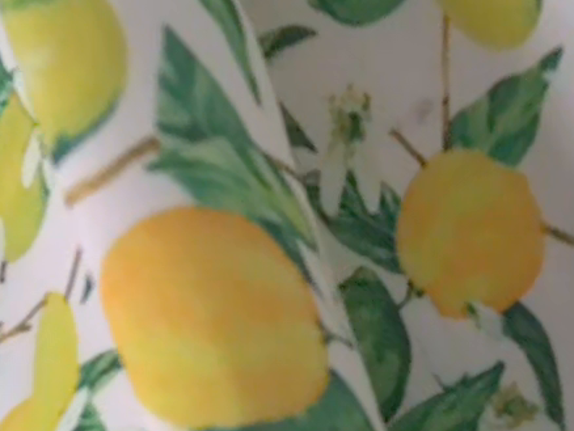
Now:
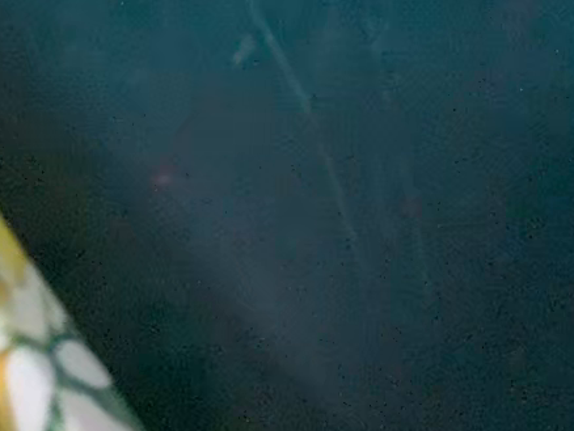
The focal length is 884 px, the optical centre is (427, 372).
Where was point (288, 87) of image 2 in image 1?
out of view
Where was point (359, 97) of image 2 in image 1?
out of view
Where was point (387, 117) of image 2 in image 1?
out of view
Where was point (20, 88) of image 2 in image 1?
out of view
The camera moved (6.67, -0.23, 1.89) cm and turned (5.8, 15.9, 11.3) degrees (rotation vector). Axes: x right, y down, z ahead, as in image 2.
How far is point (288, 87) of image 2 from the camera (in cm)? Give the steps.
In image 1: out of view, so can't triangulate
Estimated depth ≈ 9.7 cm
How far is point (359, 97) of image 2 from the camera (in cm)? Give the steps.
In image 1: out of view, so can't triangulate
Estimated depth ≈ 9.6 cm
